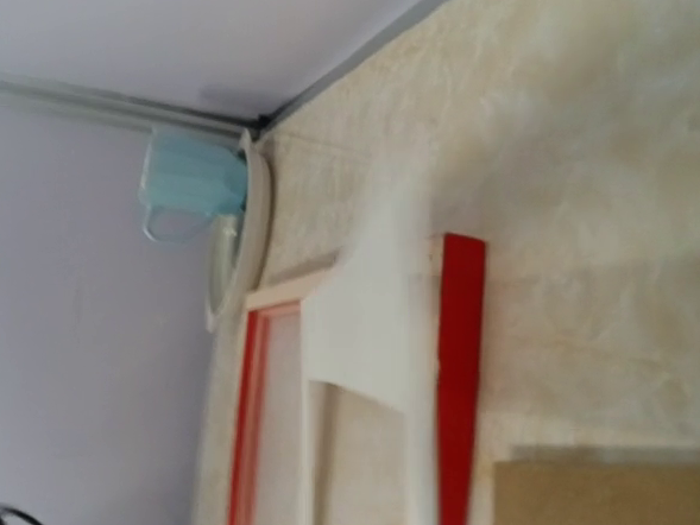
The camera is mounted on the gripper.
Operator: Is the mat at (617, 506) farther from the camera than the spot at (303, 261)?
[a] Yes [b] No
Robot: [b] No
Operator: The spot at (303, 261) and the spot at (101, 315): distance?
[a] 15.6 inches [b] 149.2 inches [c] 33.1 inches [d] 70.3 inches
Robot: [a] 15.6 inches
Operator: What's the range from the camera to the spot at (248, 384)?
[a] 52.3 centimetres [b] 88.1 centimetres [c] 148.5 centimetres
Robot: [a] 52.3 centimetres
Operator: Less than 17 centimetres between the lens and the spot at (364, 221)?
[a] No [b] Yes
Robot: [a] No
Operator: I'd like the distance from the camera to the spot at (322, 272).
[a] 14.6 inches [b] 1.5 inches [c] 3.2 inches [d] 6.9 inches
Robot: [a] 14.6 inches
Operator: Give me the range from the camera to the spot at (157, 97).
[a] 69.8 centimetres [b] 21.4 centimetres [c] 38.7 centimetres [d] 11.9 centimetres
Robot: [a] 69.8 centimetres
